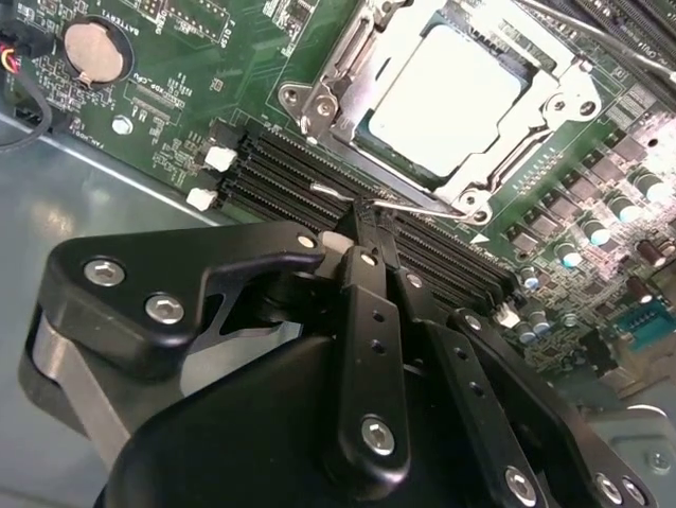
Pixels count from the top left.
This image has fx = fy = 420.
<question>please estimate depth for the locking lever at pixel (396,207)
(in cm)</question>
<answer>18.0 centimeters.</answer>
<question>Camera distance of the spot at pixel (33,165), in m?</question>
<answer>0.160 meters.</answer>
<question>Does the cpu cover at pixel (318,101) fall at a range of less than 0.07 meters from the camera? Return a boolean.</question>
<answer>False</answer>
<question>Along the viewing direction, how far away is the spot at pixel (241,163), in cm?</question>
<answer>16.5 centimeters.</answer>
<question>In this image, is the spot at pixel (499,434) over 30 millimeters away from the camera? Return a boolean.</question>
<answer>True</answer>
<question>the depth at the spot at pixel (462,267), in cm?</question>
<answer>19.9 centimeters.</answer>
